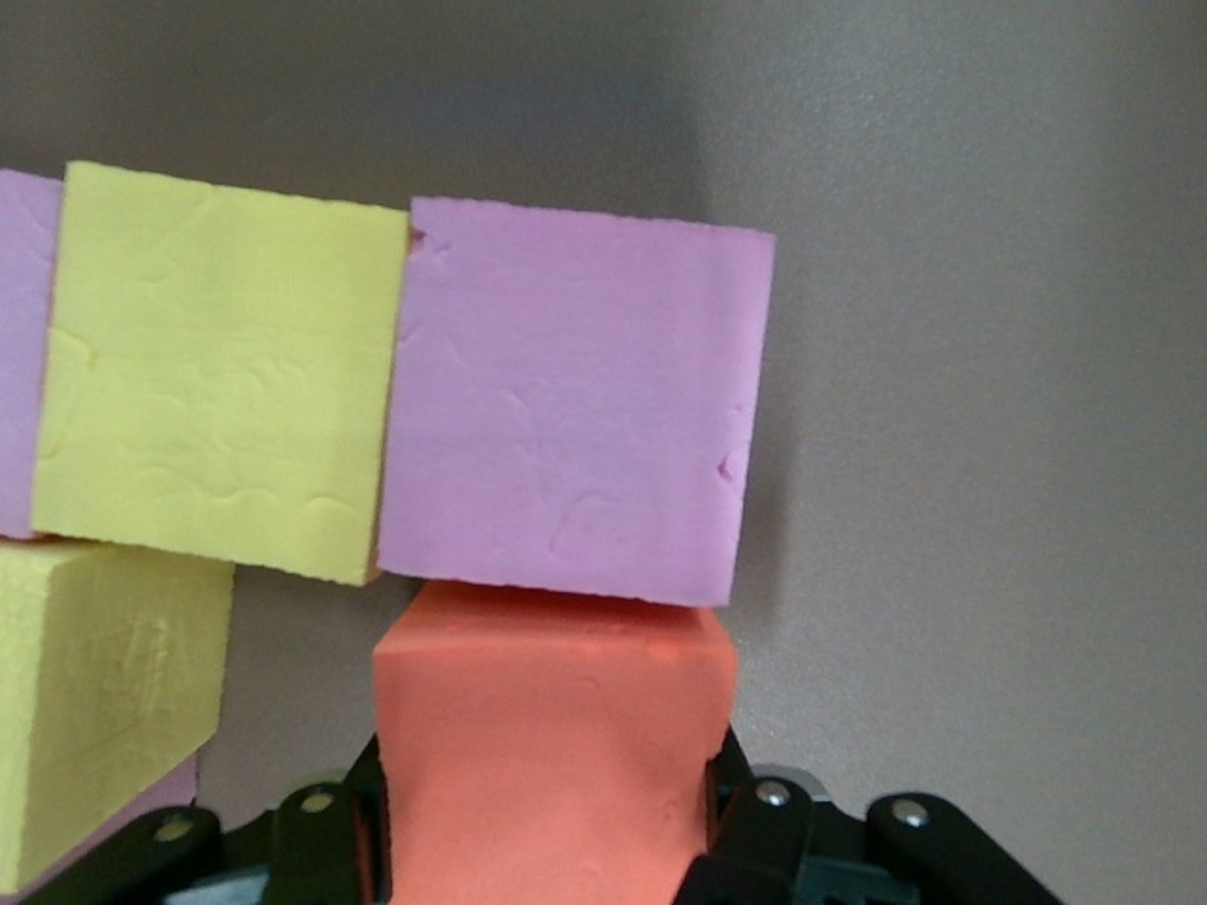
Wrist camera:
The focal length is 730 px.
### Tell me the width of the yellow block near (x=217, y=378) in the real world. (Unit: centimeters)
6

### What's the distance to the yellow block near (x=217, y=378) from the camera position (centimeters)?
12

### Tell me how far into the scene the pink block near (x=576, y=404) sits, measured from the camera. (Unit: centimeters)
12

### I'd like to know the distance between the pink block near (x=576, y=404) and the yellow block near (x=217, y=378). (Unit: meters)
0.06

